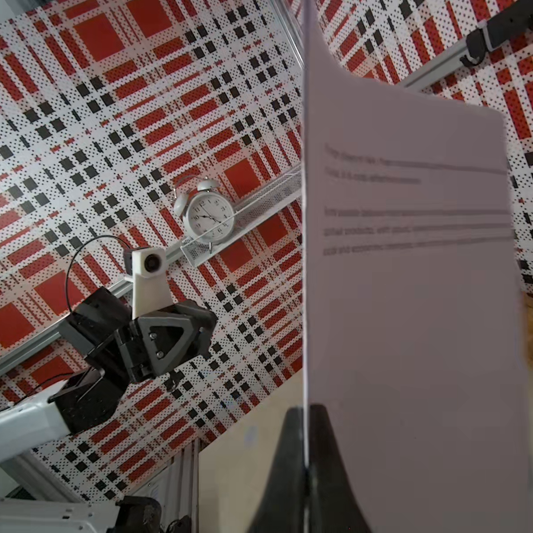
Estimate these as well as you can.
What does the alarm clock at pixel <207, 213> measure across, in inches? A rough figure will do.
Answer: ~4 in
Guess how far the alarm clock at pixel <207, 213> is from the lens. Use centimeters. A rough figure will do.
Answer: ~67 cm
